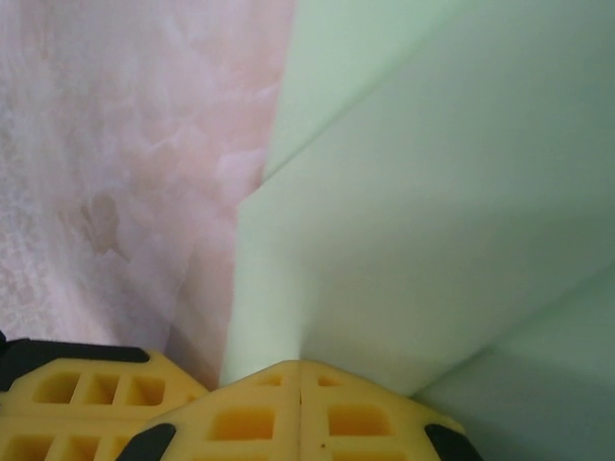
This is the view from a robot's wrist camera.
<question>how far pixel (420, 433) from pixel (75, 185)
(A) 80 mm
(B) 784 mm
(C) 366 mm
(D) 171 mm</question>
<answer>D</answer>
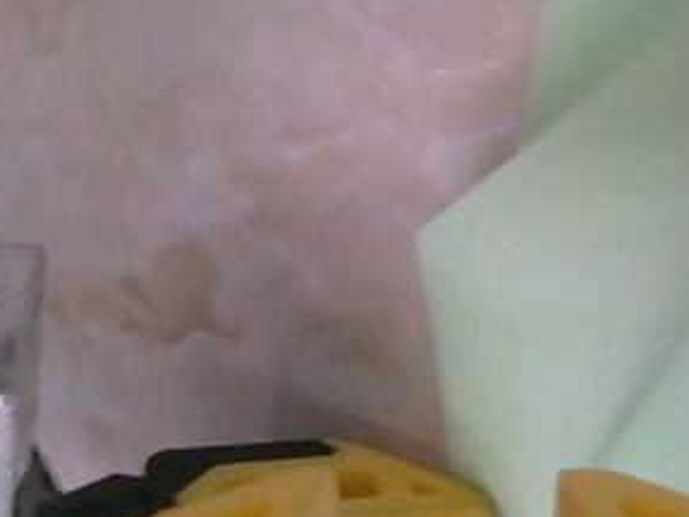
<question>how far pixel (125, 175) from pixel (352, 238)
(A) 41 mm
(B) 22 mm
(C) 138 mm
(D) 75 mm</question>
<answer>D</answer>
